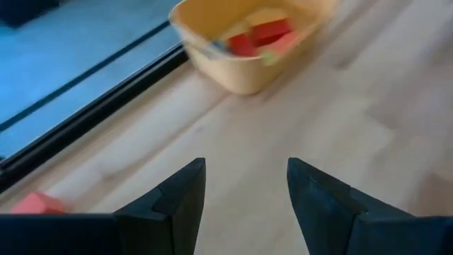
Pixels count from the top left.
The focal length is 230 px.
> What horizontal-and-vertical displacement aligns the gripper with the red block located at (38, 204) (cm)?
Approximately 19.9 centimeters to the left and 9.2 centimeters down.
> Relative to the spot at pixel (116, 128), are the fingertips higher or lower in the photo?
In the photo, the fingertips appear lower than the spot at pixel (116, 128).
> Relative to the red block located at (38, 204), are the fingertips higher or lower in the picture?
In the picture, the fingertips appear higher than the red block located at (38, 204).
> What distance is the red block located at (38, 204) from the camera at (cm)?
The red block located at (38, 204) sits about 22.6 centimeters away.
